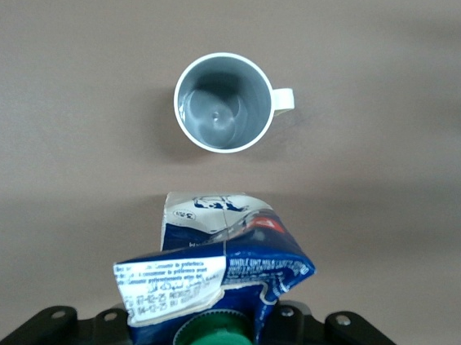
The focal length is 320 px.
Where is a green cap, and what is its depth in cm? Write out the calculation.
Position in the image: (213, 344)
Edges: (174, 341), (251, 341)
Apparent size = 251 - 174 = 77 px
Real size ≈ 2.6 cm
Distance = focal length · real size / apparent size = 320 · 2.6 / 77 = 10.8 cm
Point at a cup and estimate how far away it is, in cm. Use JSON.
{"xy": [228, 102], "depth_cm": 34.0}
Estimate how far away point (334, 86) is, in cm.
36.8
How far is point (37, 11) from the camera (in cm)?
31.1
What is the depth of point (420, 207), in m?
0.401
